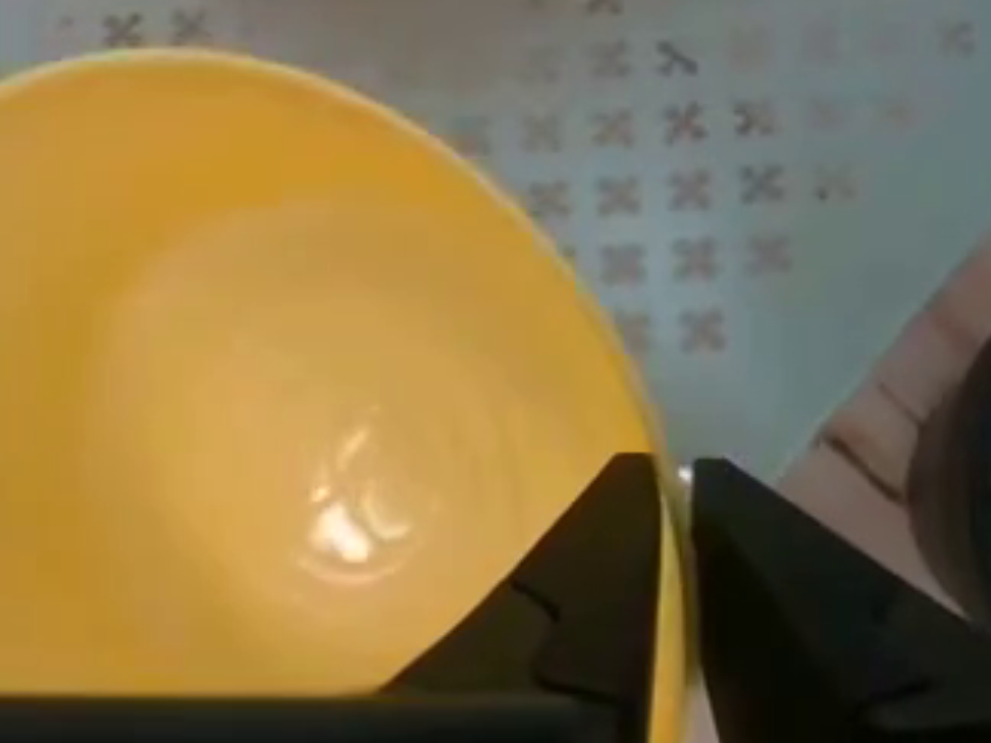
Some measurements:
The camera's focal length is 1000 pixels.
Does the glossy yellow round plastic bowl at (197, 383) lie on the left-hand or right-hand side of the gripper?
I'm going with left.
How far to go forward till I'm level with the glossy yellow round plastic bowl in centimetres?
Close to 3.9 centimetres.
